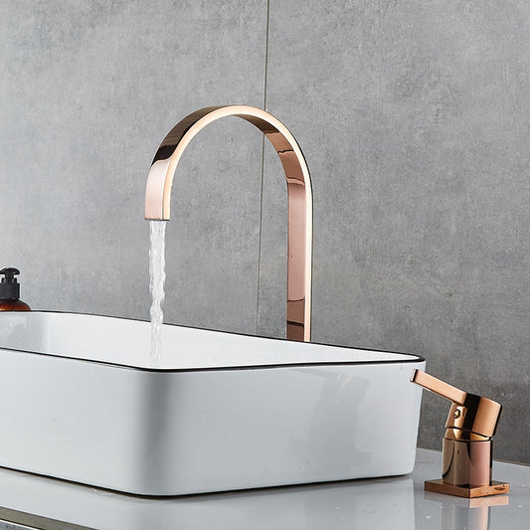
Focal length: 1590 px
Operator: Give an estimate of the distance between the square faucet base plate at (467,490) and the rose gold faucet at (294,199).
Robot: Between the square faucet base plate at (467,490) and the rose gold faucet at (294,199), the distance is 0.33 m.
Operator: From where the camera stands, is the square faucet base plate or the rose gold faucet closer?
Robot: Looking at the square faucet base plate and the rose gold faucet, what sits nearer the lens is the square faucet base plate.
